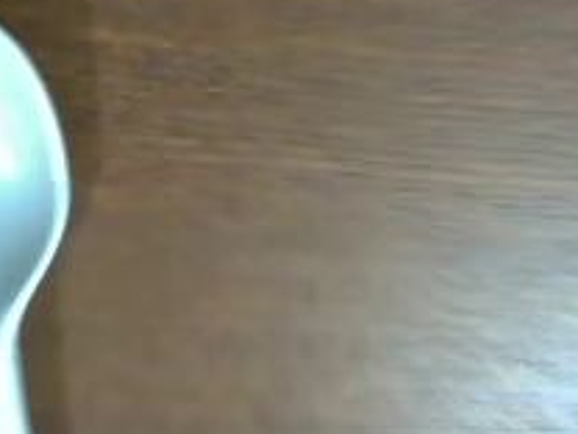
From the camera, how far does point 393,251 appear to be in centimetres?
17.4

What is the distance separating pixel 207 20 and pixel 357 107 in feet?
0.100

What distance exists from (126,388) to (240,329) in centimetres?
2.5

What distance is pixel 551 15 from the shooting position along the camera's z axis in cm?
16.2

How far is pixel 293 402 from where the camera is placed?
0.183 m

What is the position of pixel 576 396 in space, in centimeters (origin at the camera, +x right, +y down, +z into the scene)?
(5.8, 3.7, 19.4)

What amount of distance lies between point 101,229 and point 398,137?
0.056 meters

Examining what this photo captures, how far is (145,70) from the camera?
0.152 meters

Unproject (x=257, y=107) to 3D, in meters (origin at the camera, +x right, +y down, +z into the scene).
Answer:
(-0.006, -0.019, 0.158)

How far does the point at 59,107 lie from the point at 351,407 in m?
0.084

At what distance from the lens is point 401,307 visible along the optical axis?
0.586ft

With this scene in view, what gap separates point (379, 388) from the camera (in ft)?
0.607

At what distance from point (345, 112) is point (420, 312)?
0.044 metres

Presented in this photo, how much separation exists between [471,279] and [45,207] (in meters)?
0.082

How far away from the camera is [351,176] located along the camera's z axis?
0.166 metres

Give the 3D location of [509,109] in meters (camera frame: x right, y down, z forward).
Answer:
(0.038, -0.019, 0.167)

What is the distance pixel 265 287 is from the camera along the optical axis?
0.172m

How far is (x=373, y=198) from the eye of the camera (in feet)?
0.554
